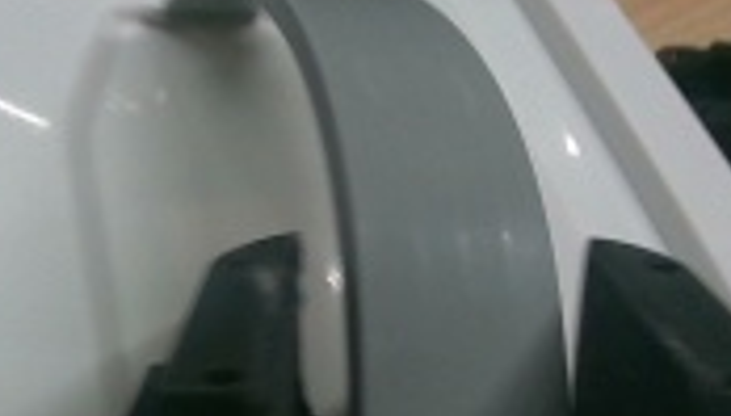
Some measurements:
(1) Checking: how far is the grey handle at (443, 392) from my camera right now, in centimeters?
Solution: 8.8 cm.
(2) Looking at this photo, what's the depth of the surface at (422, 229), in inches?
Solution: 3.7 in.
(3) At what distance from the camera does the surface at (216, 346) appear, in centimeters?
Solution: 8.3 cm.
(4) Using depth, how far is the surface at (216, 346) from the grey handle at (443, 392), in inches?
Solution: 0.9 in.
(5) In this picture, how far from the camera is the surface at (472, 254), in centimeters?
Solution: 9.5 cm.
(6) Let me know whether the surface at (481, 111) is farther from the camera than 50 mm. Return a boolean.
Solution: True
